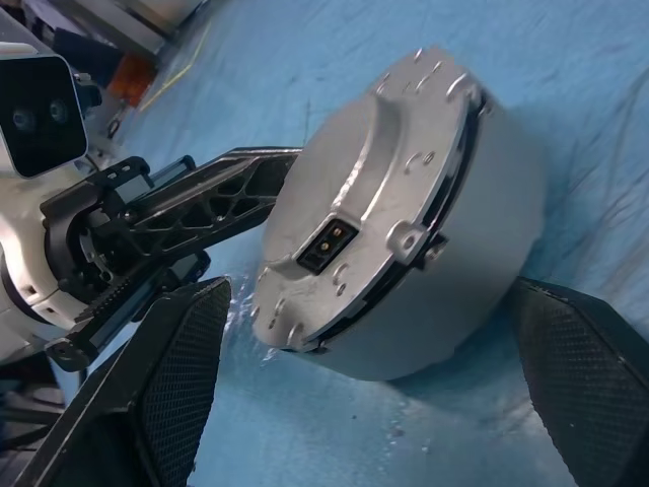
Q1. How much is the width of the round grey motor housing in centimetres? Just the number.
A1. 6.6

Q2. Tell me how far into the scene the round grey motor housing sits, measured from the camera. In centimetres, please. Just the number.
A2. 8.0

